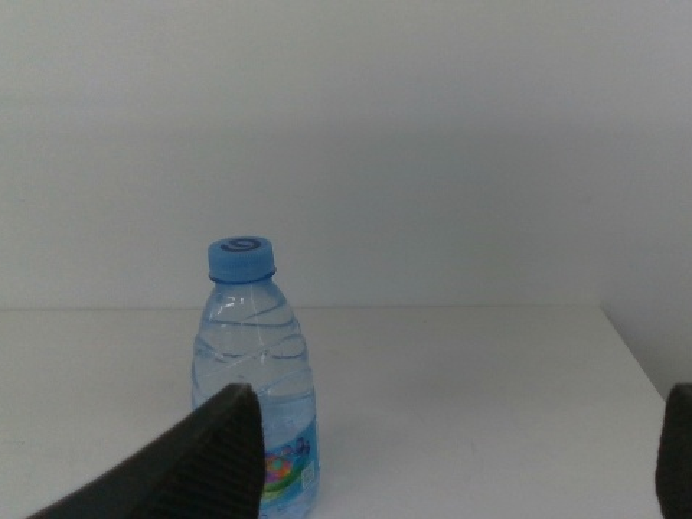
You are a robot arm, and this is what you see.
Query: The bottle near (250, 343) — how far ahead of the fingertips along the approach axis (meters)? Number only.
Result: 0.187
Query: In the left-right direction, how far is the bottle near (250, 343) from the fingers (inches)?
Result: left by 3.7
